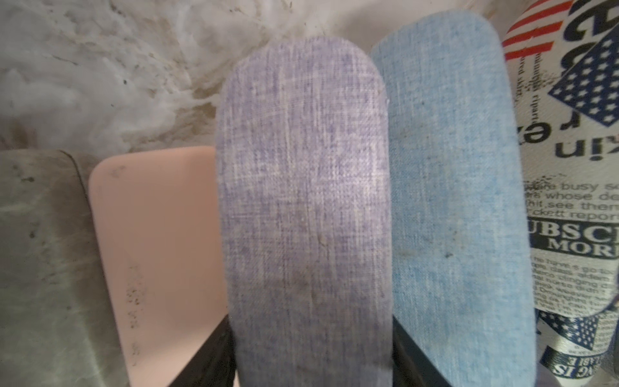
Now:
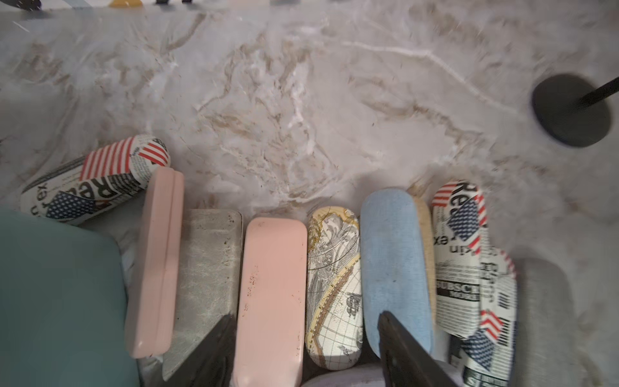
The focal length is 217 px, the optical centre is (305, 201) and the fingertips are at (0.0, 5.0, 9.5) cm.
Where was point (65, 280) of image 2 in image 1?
out of view
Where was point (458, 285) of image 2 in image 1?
[574, 227]
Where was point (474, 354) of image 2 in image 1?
[571, 331]
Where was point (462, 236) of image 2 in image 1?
[603, 113]
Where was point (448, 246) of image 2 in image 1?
[553, 144]
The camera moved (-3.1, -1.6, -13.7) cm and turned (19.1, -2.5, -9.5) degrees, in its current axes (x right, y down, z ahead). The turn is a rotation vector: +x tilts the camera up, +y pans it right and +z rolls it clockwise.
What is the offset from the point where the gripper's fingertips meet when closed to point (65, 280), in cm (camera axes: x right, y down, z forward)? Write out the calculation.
In image 1: out of view, so can't triangulate
Depth ≈ 16.5 cm
Right of the camera ≈ -18.4 cm
Down from the camera ≈ 5.6 cm
Offset = (right, down, depth) - fingertips = (-18.4, 5.6, 16.5) - (0.0, 5.0, 9.5) = (-18.4, 0.6, 7.0) cm
Would closing now pinch that exact spot? no
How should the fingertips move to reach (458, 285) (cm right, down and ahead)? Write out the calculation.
In image 1: (574, 227)
Lens distortion: small
With the camera's turn undone = (574, 227) rotated by (-19.1, 2.5, 9.5) degrees = (627, 369)
Disparity in x = 627 - 458 = 169 px
Pixels from centre = 627 - 305 = 322 px
Depth = (focal length * move right - pixels from centre * move ahead) / disparity = (217 * (-3.1) - 322 * (-13.7)) / 169 = (-672.7 - (-4411.4)) / 169 = 3738.7 / 169 = 22.1 cm
Right of the camera ≈ 15.6 cm
Down from the camera ≈ 8.0 cm
Offset = (right, down, depth) - fingertips = (15.6, 8.0, 22.1) - (0.0, 5.0, 9.5) = (15.6, 3.0, 12.6) cm
Would closing now pinch that exact spot? no
